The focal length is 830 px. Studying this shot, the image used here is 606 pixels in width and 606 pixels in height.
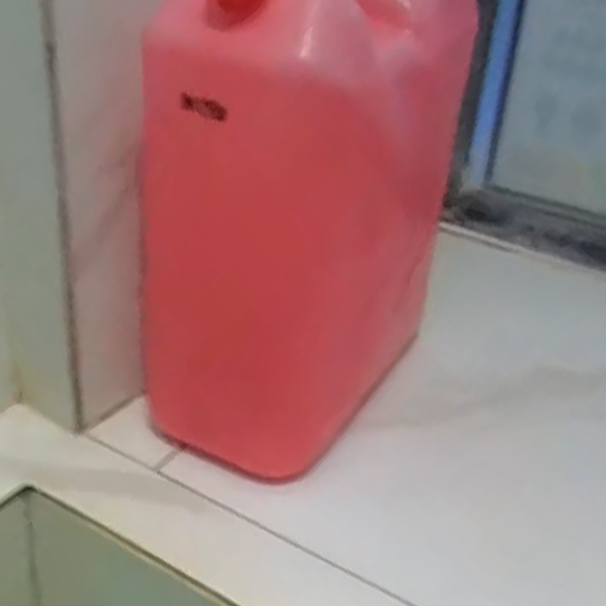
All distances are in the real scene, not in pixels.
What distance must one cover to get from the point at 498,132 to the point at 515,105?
43 millimetres

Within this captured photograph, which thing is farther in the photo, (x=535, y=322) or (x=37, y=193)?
(x=535, y=322)

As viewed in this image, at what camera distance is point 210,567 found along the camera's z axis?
0.62 m

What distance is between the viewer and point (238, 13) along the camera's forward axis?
20.08 inches

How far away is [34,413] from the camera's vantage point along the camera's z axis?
740 mm

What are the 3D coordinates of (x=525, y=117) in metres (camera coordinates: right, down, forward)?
(0.286, -0.239, 1.060)

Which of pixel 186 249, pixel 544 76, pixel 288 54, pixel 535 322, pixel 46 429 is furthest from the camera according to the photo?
pixel 535 322

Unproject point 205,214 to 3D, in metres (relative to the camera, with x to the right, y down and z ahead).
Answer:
(-0.071, -0.064, 0.600)

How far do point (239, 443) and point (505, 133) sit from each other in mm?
598

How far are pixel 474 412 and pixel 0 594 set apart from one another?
0.47m

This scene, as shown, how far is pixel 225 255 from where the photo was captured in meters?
0.62

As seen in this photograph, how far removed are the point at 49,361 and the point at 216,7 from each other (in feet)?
1.13

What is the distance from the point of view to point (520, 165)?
1.09m

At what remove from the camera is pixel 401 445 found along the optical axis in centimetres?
83.5

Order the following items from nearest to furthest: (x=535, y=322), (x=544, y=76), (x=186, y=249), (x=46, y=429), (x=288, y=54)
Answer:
(x=288, y=54)
(x=186, y=249)
(x=46, y=429)
(x=544, y=76)
(x=535, y=322)

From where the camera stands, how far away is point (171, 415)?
0.71 m

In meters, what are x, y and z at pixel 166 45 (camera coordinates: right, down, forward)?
(-0.090, -0.169, 0.540)

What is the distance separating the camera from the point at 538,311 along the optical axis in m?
1.24

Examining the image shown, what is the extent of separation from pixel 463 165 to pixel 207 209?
60.8 cm

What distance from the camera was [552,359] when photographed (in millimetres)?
1307

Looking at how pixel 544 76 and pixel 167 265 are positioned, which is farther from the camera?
pixel 544 76

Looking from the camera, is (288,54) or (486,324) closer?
(288,54)

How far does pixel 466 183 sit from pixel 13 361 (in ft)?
2.19
